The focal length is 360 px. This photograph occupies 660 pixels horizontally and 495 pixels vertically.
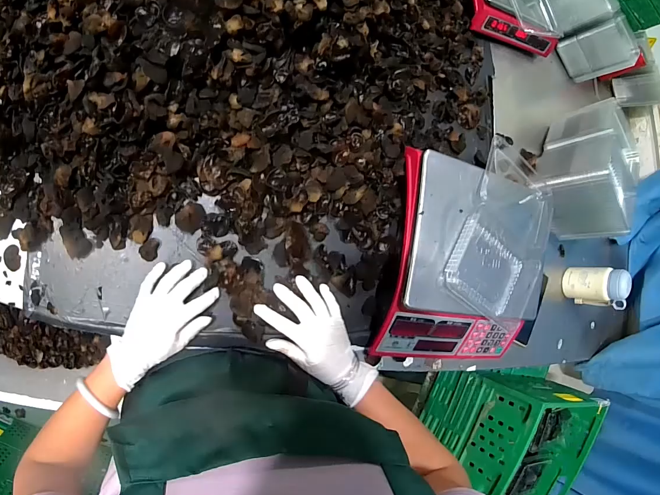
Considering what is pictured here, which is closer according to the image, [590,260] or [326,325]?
[326,325]

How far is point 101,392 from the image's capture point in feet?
1.142

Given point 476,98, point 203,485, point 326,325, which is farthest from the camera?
point 476,98

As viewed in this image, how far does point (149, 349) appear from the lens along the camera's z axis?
402 mm

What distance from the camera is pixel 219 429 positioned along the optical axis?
0.780 feet

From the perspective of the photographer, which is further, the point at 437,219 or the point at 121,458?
the point at 437,219

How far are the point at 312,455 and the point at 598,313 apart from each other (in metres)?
1.024

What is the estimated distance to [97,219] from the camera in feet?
1.355

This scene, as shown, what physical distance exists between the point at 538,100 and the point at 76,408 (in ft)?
3.783

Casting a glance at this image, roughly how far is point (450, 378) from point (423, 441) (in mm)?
479

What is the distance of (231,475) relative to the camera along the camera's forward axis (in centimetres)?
20.0

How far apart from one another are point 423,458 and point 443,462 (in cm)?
3.1

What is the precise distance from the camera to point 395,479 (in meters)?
0.233

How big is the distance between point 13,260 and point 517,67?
114.8 cm

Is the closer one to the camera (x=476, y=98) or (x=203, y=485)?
(x=203, y=485)

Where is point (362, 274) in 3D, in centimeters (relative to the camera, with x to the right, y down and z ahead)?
(5.1, 4.1, 55.6)

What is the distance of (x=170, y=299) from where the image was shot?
42.6 cm

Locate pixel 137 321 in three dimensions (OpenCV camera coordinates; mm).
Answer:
(-244, 99, 411)

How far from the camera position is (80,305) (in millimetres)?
422

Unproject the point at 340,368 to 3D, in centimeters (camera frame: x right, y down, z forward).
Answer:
(1.7, 16.0, 46.3)

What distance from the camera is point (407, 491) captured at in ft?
0.730

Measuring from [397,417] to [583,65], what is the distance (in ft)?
3.490

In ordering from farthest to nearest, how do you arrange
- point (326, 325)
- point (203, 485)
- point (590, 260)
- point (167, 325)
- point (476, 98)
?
point (590, 260), point (476, 98), point (326, 325), point (167, 325), point (203, 485)
